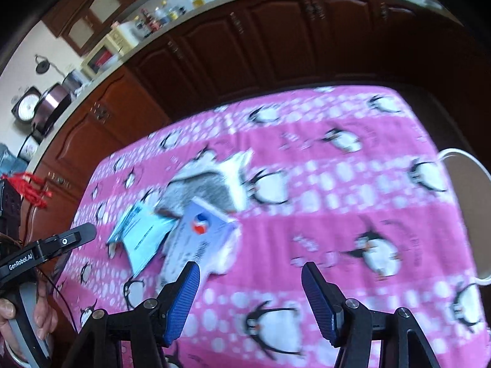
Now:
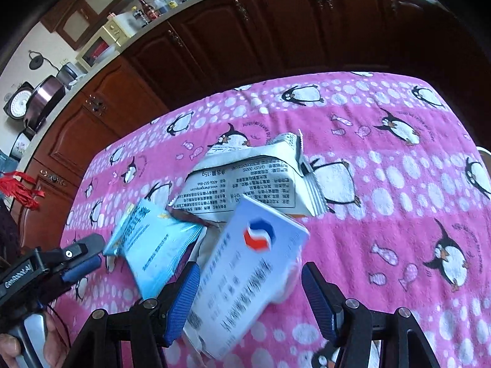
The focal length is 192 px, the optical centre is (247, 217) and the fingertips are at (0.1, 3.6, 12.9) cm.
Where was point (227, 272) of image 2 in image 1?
[183, 249]
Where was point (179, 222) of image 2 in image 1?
[162, 217]
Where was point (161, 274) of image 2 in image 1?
[147, 253]
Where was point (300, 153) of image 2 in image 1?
[243, 167]
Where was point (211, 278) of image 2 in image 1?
[173, 254]
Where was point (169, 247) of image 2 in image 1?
[154, 235]
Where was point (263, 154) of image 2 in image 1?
[211, 170]
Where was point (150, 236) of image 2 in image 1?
[141, 226]
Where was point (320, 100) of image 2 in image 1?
[277, 120]
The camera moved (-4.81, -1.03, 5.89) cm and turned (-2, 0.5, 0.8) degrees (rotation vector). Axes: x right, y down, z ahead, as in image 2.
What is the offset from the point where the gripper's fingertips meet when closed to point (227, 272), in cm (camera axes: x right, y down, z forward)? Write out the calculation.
In image 1: (183, 249)
Lens distortion: too large to triangulate
Estimated depth ≈ 11.0 cm
Right of the camera = (x - centre x) · depth / focal length = (227 - 247) · 11.0 / 192 = -1.1 cm
Down from the camera = (y - centre y) · depth / focal length = (272 - 217) · 11.0 / 192 = 3.2 cm
Offset = (right, down, depth) - fingertips = (-1.1, 3.2, 11.0) - (0.1, 3.6, 12.9) = (-1.2, -0.4, -1.9) cm
Would closing now pinch that exact spot? yes
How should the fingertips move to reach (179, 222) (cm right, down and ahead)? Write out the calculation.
In image 1: (162, 217)
Lens distortion: too large to triangulate
Estimated depth ≈ 16.1 cm
Right of the camera ≈ -6.0 cm
Down from the camera ≈ 0.4 cm
Offset = (right, down, depth) - fingertips = (-6.0, 0.4, 16.1) - (0.1, 3.6, 12.9) = (-6.1, -3.2, 3.2) cm
Would closing now pinch that exact spot? no
